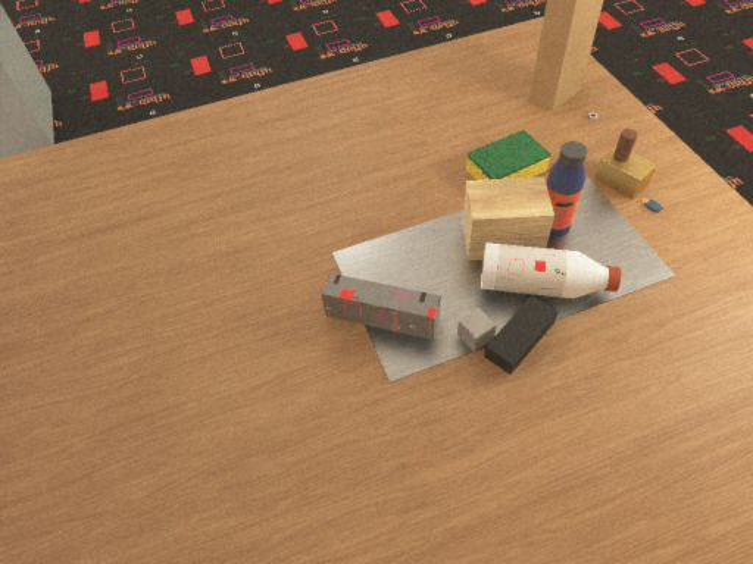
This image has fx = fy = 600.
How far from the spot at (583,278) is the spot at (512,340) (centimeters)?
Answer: 11.2 cm
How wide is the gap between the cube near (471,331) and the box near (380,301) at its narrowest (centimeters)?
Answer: 2.5 cm
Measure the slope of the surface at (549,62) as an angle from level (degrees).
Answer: 90 deg
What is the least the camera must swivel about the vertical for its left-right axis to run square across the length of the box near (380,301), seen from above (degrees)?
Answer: 69 deg
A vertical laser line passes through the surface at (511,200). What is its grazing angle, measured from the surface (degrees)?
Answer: 90 deg
